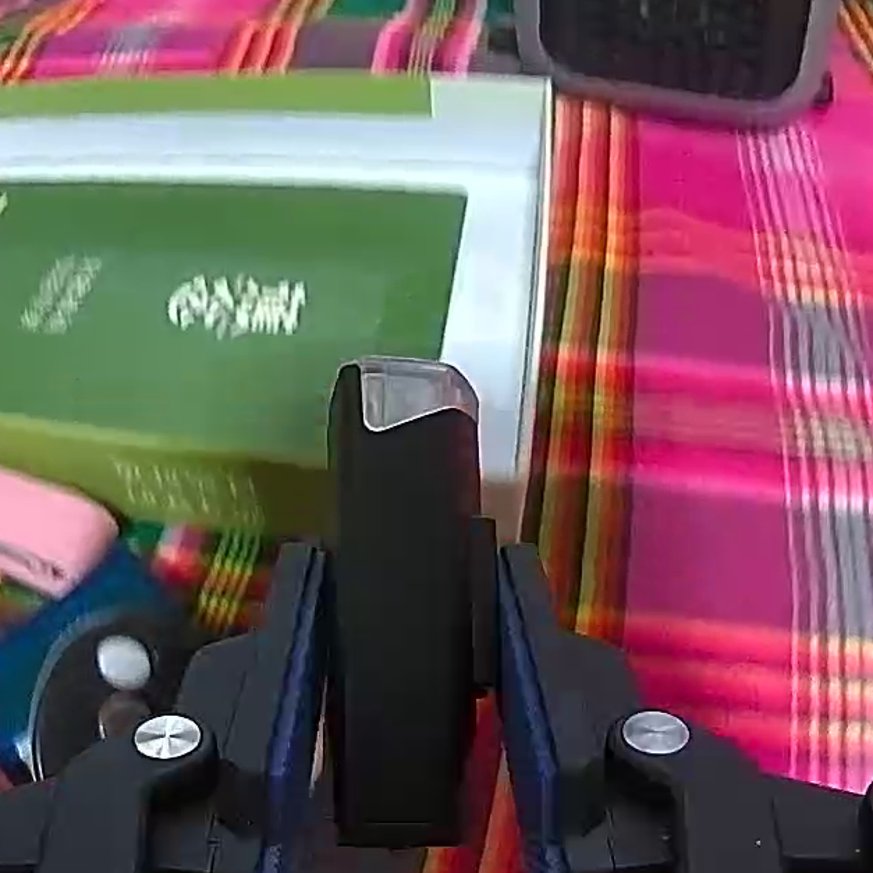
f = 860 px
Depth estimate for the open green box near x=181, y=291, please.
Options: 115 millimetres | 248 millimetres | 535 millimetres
248 millimetres
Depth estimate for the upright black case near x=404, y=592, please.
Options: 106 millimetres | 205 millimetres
106 millimetres
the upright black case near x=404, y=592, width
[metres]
0.021 metres
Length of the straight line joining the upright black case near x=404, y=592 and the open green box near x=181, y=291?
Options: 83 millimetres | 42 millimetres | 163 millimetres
163 millimetres
